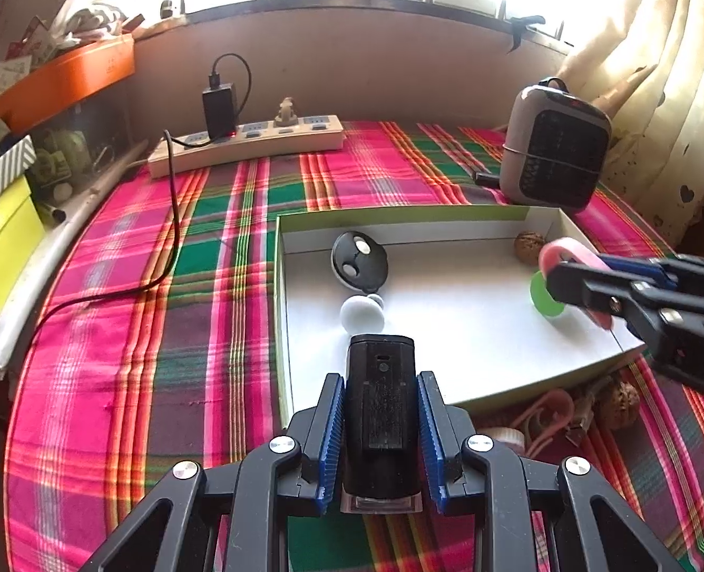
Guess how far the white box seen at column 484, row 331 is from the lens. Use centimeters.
Approximately 19.0 centimeters.
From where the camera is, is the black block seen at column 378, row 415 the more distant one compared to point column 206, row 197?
No.
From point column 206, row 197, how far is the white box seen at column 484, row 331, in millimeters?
It's about 280 millimeters.
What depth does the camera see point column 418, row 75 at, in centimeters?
Maybe 45.9 centimeters.
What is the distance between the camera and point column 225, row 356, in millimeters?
Roughly 176 millimeters from the viewpoint.
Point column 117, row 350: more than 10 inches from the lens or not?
No.
